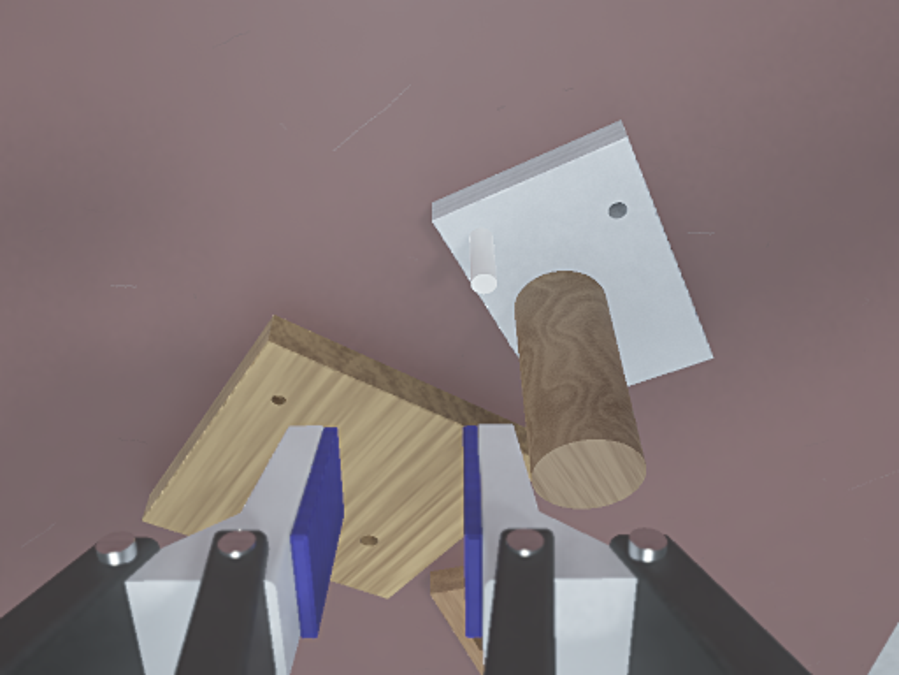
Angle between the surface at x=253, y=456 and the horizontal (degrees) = 0
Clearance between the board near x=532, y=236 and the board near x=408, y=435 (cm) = 2.2
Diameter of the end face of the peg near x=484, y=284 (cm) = 0.8
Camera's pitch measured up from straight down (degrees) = 43
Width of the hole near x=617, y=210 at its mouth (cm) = 0.6
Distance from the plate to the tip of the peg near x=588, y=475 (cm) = 7.0
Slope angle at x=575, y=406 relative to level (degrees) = 90
